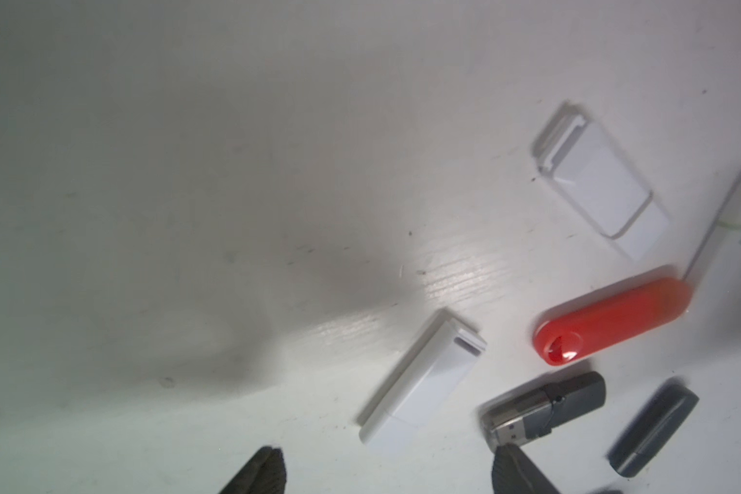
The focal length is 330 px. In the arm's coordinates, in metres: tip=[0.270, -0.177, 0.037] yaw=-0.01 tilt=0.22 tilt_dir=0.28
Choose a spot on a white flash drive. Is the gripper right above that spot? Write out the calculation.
White flash drive: pixel (437, 369)
Spot straight below the gripper: (377, 386)
Offset right in the picture: about 0.020 m
Offset up in the picture: about 0.009 m
Picture right, in the arm's axes = (cos(yaw), sin(yaw)) = (cos(-0.01), sin(-0.01)) = (1.000, -0.010)
Picture up, in the arm's axes = (-sin(yaw), cos(yaw)) = (0.010, 1.000)
Move = offset right * picture right + offset up * picture up = 0.020 * (1.000, -0.010) + 0.009 * (0.010, 1.000) = (0.020, 0.009) m
New position = tip + move = (0.270, -0.177) + (0.020, 0.009) = (0.290, -0.168) m
Distance to move = sqrt(0.020^2 + 0.009^2) = 0.022 m
Lined up (within 0.02 m)? 0.022 >= 0.02, so no
